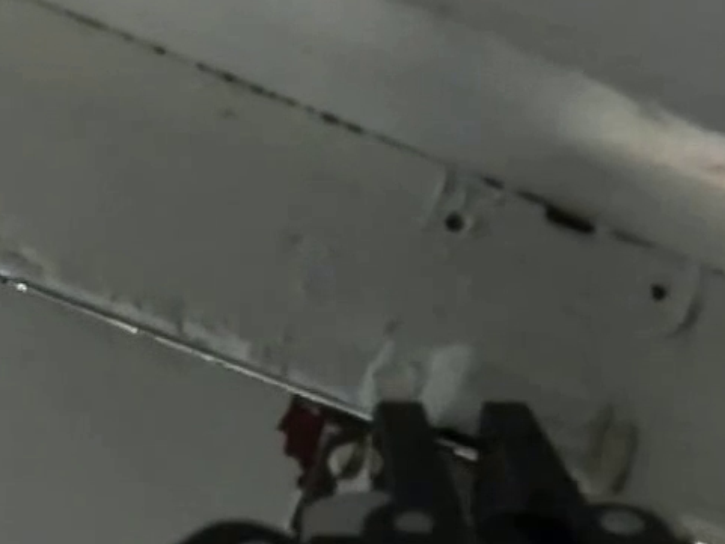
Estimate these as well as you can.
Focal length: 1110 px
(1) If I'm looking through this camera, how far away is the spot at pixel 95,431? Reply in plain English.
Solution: Roughly 17.7 cm from the viewpoint.
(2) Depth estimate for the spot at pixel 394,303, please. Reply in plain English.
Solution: Looks like 18.2 cm.
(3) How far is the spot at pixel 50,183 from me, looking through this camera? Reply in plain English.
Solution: The spot at pixel 50,183 sits about 17.5 cm away.
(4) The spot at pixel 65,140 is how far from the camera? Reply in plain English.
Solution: Roughly 17.5 cm from the viewpoint.
